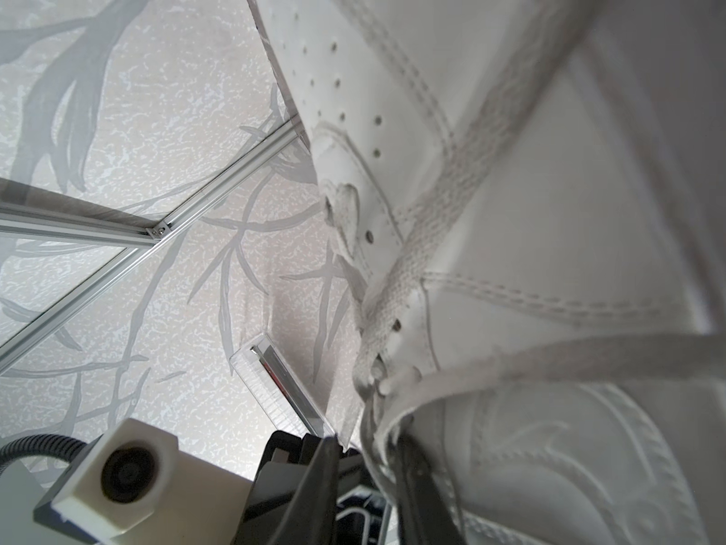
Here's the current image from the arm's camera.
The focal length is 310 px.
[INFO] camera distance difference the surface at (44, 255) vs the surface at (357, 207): 43.8 cm
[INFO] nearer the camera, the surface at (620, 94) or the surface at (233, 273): The surface at (620, 94)
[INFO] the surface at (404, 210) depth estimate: 7.6 cm
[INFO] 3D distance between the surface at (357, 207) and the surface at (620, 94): 5.6 cm
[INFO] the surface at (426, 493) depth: 6.9 cm
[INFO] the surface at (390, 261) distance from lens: 8.5 cm
